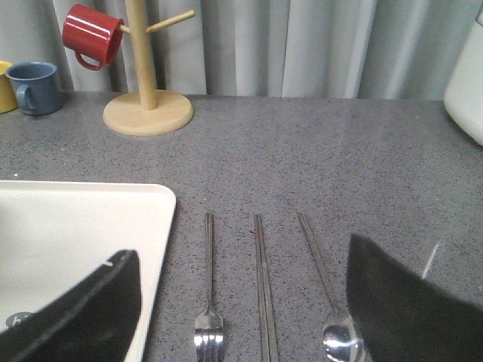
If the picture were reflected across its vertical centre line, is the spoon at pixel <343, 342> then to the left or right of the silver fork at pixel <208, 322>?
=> Left
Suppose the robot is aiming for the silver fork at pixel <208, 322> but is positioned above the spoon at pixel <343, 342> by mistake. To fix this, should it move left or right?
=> Left
